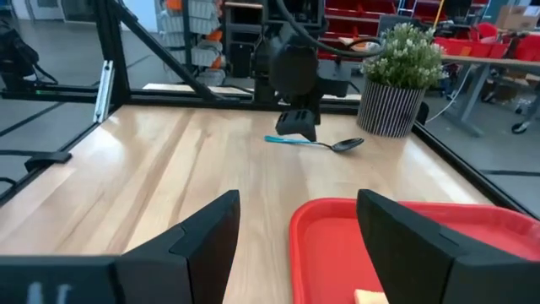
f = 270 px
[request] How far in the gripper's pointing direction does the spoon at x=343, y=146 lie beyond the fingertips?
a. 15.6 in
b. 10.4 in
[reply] a.
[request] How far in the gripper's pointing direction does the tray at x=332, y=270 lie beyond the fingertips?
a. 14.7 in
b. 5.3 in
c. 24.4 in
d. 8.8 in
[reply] b.
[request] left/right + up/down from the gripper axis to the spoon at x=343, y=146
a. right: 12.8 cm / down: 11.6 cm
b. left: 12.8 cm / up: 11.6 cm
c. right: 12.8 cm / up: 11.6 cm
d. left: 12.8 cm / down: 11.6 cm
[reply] a.
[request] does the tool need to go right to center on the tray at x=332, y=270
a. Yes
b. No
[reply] a.
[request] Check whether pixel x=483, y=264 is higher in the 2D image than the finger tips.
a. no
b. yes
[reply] a.
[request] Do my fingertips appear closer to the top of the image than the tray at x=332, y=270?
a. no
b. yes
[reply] b.
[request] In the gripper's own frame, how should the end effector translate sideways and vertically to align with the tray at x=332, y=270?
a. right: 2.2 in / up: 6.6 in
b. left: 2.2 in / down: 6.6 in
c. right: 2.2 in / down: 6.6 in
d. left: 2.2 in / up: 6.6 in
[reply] c.
